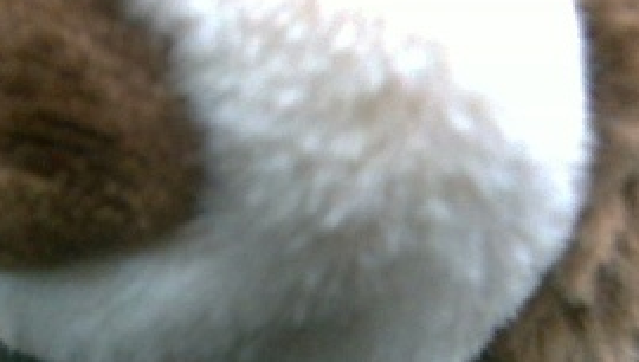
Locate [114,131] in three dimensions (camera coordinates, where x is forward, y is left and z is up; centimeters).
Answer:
(4.2, 1.7, 0.4)

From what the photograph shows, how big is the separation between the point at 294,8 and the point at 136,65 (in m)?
0.014

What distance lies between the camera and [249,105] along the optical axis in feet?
0.139

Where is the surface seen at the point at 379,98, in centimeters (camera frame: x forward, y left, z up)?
(4.4, -0.5, 0.7)

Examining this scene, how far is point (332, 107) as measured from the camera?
4.3 cm

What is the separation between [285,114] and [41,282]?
29mm

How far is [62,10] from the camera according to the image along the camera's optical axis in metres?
0.041

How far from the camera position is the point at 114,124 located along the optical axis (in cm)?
4.2

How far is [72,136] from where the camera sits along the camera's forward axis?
42mm

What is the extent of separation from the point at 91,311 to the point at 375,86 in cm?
3.4

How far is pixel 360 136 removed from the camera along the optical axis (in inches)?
1.73

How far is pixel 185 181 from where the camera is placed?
44 mm

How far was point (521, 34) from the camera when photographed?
4.9 cm

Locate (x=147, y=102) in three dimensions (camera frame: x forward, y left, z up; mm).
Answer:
(43, 15, 7)

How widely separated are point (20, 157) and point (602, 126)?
0.177ft

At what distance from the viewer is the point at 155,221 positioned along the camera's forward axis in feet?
0.147
